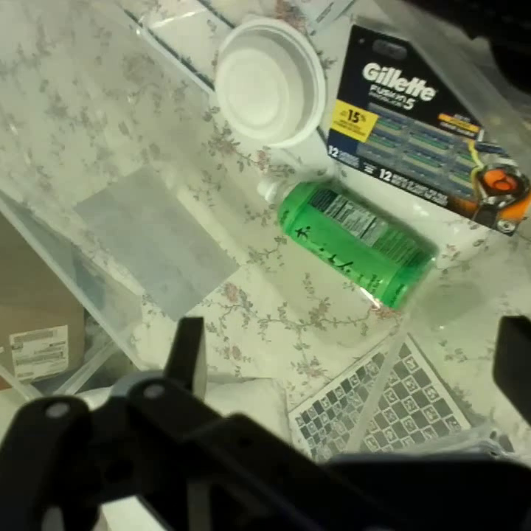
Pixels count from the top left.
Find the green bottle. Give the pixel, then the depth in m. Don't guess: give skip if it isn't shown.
[359, 239], 0.51 m
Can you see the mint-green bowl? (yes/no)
no
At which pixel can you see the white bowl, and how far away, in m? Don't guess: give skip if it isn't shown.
[268, 84], 0.50 m
